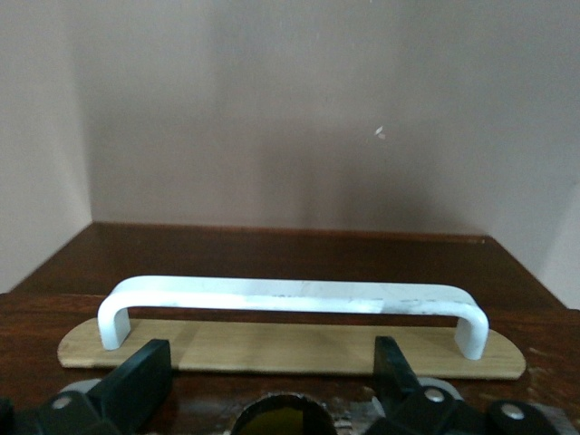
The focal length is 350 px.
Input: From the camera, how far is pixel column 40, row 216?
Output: 0.298 m
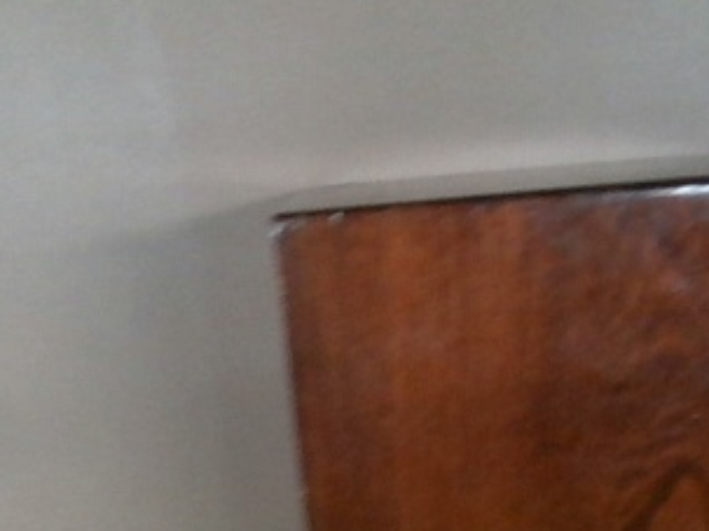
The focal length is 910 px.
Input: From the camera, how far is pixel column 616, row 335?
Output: 0.358 m
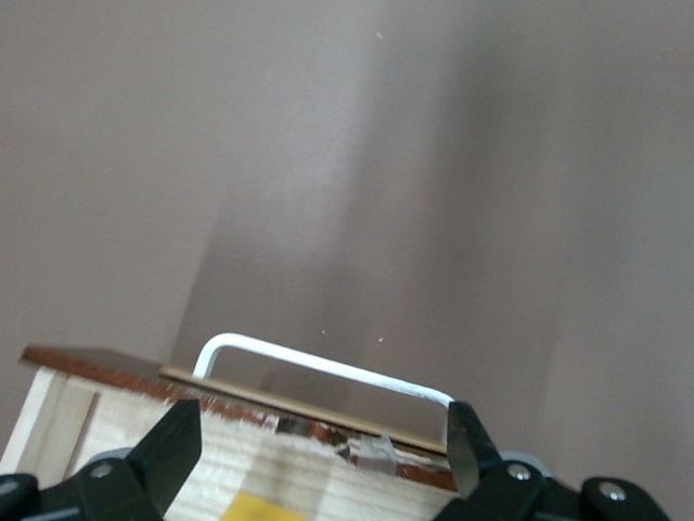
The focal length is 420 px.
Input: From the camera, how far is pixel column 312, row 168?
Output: 0.428 m
